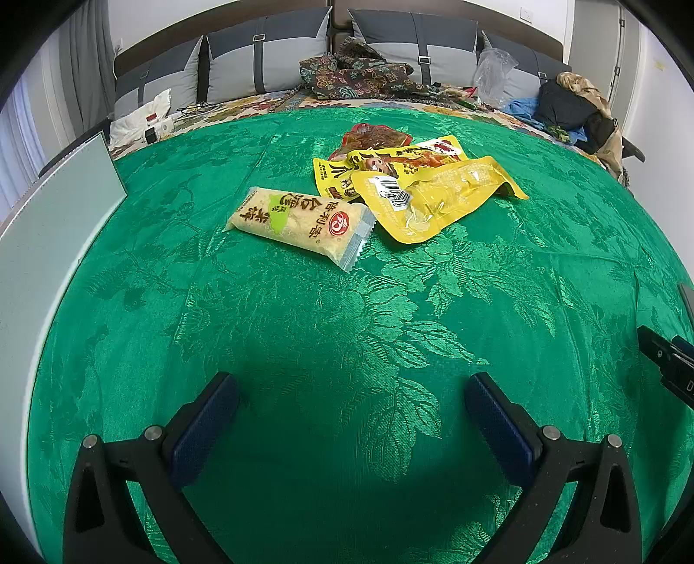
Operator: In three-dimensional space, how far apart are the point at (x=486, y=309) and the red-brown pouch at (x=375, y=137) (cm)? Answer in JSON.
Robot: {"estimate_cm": 21.6}
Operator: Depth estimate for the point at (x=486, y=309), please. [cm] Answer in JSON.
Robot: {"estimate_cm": 13.7}
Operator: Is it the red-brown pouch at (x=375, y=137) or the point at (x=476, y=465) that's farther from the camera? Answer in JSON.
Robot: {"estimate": "red-brown pouch at (x=375, y=137)"}
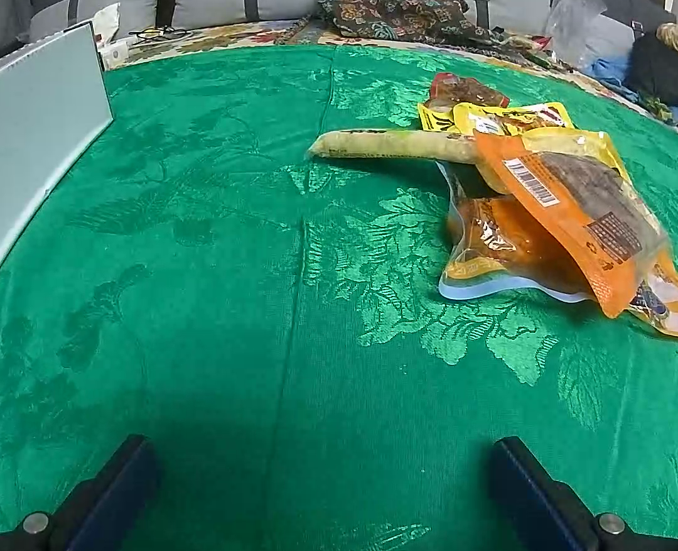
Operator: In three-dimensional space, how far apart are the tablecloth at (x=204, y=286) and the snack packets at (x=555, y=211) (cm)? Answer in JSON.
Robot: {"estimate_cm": 16.0}
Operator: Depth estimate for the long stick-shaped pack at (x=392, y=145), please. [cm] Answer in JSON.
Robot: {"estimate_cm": 20.1}
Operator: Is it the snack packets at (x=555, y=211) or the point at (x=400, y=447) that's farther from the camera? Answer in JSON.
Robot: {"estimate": "snack packets at (x=555, y=211)"}
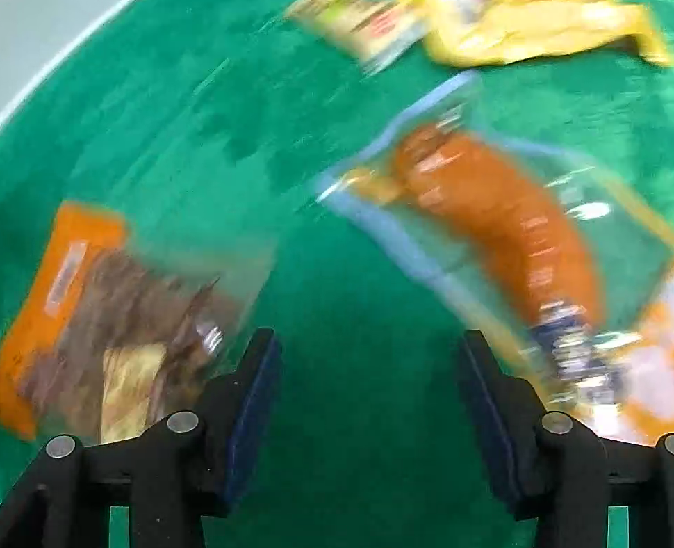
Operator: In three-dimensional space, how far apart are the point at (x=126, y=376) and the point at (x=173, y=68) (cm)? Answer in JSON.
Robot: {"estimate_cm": 19.6}
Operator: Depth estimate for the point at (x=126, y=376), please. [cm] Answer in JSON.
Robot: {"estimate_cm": 14.7}
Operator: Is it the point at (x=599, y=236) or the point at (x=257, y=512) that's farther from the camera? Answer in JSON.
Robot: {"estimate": "point at (x=599, y=236)"}
